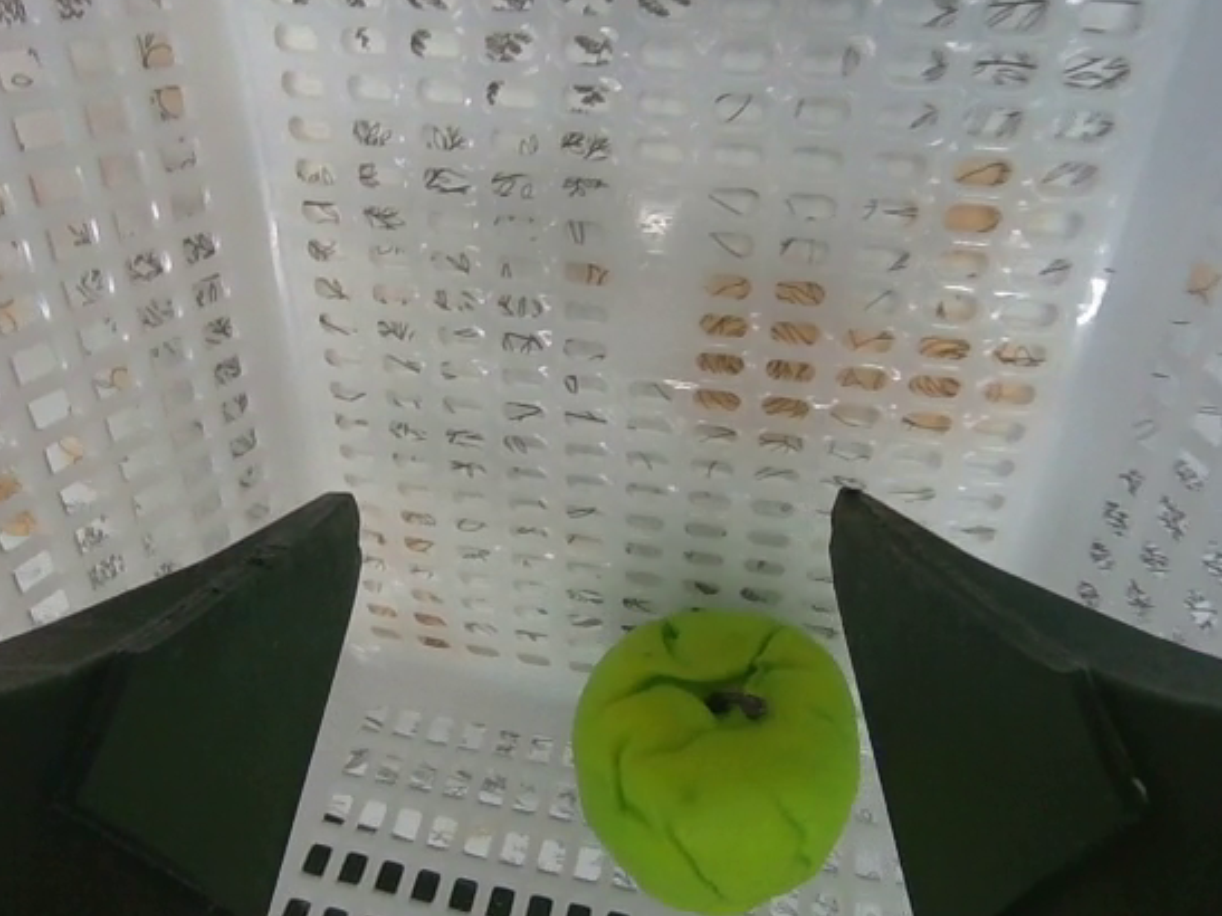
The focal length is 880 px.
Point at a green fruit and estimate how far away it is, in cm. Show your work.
Location: (718, 729)
Opposite edges: (577, 764), (858, 764)
Span in pixels = 858 - 577 = 281 px
Real span: about 6.1 cm
Distance = focal length * real span / span in pixels = 880 * 6.1 / 281 = 19.1 cm
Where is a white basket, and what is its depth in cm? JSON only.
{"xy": [584, 213], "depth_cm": 19.1}
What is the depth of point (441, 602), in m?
0.26
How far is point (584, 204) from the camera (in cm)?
19.0
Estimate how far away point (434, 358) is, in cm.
21.7
